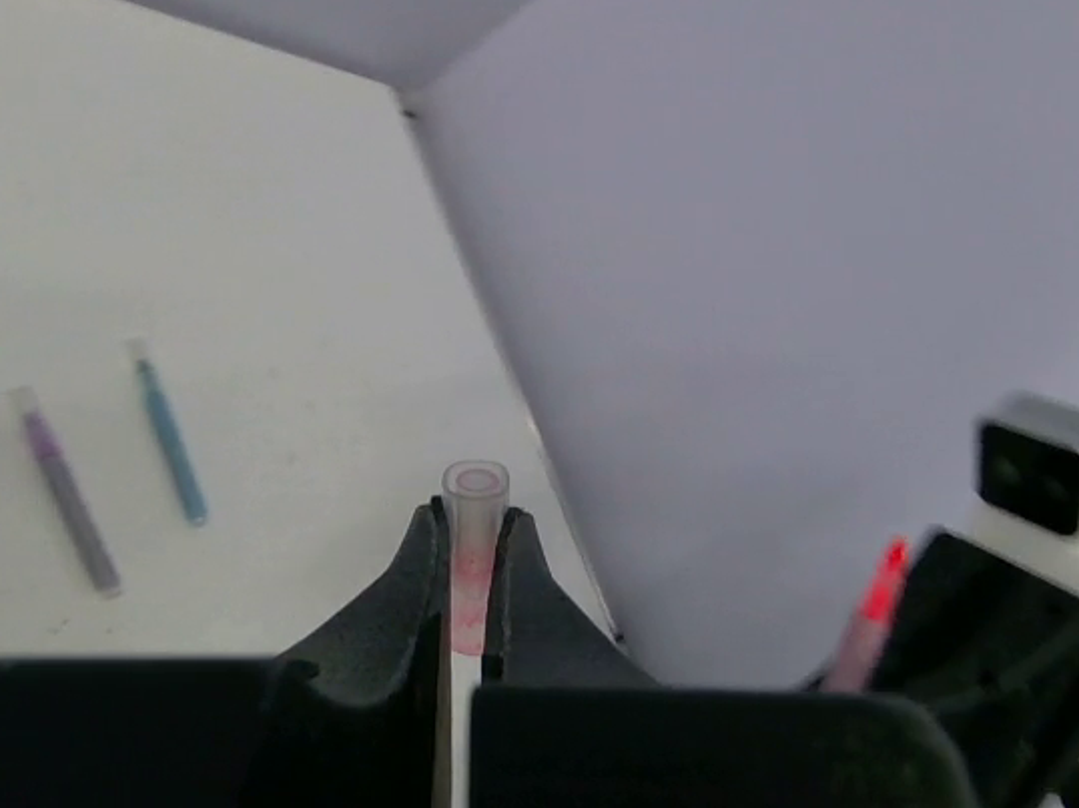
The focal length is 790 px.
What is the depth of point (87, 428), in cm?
43.8
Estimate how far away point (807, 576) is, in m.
0.744
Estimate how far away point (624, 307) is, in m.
0.798
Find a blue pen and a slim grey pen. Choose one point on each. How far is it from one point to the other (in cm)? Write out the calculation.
Blue pen: pixel (151, 387), depth ≈ 47.5 cm
Slim grey pen: pixel (45, 448), depth ≈ 41.3 cm
Difference in the image plane ≈ 4.5 cm
Depth difference = 47.5 − 41.3 = 6.2 cm
Total distance = √(difference in the image plane² + depth difference²) = √(4.5² + 6.2²) = 7.7 cm
